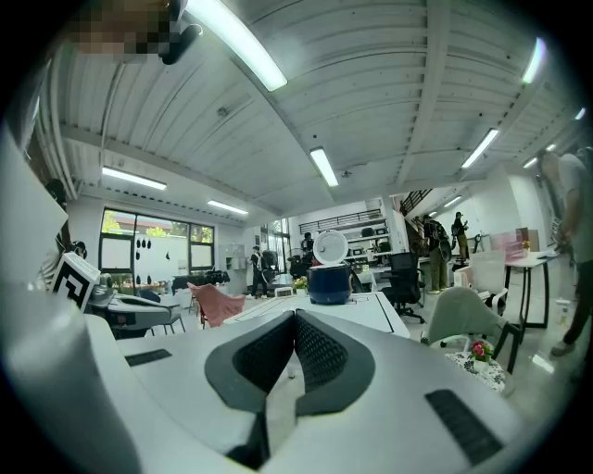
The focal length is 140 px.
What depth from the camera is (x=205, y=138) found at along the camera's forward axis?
153.9 cm

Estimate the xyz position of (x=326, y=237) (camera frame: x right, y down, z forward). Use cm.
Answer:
(22.8, -3.0, 104.8)

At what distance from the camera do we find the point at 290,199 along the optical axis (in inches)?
158.77

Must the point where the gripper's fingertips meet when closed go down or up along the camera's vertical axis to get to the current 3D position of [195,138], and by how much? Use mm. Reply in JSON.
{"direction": "up", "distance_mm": 1543}

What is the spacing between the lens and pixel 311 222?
5.57 m

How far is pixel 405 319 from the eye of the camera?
5.177 ft

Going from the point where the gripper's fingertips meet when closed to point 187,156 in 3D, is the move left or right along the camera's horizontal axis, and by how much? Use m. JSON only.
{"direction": "left", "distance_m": 1.814}

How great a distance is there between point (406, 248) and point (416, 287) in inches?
150.87

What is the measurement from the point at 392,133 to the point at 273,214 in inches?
152.32

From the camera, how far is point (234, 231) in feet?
17.14

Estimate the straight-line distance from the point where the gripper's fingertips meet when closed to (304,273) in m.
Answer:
2.97

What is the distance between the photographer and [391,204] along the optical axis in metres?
3.37

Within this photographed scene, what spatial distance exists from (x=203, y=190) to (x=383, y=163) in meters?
4.02

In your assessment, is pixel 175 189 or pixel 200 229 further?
pixel 200 229

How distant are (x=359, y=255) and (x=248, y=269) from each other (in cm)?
370.2

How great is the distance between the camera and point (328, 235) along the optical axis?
1.04m

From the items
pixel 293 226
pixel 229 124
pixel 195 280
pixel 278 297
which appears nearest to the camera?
pixel 278 297

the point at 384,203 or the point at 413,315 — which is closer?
the point at 413,315

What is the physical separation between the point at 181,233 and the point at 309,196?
13.394 feet

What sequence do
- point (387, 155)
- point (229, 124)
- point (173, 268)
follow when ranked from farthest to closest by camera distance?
point (173, 268) → point (387, 155) → point (229, 124)

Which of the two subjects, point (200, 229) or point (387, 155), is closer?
point (387, 155)

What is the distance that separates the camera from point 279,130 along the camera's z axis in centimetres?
167.7

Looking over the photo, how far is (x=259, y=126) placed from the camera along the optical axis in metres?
1.55

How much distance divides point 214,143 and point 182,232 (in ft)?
10.60

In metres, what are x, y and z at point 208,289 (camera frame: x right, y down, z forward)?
(-1.111, 0.608, 1.557)

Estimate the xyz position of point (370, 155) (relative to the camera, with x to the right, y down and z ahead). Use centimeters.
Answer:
(142.8, -168.1, 227.9)

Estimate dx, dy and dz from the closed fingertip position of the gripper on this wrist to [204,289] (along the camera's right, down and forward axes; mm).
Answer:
(-1167, 557, 1437)
